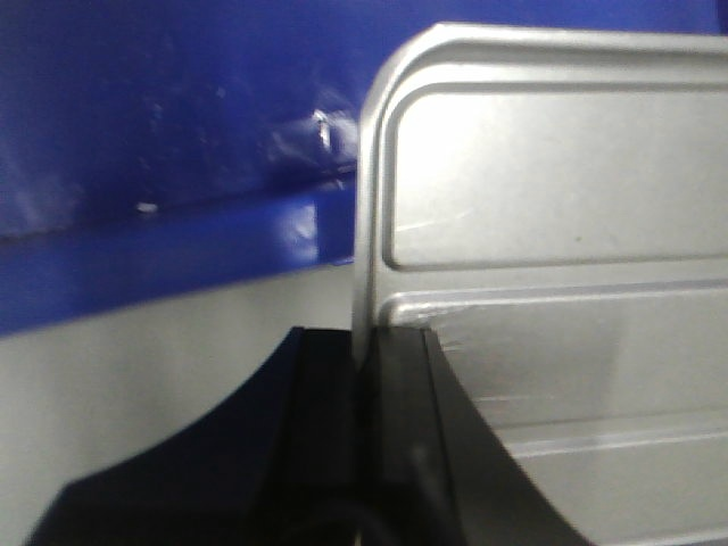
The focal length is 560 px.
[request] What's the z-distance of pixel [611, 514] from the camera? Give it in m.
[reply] 0.156 m
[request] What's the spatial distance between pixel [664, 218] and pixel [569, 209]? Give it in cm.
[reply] 2.4 cm
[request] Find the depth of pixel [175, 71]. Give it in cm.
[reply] 23.9 cm
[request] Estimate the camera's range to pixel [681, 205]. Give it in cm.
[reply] 13.6 cm
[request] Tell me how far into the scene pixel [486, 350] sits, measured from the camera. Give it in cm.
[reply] 14.2 cm
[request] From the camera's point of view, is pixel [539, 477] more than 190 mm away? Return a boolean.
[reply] False
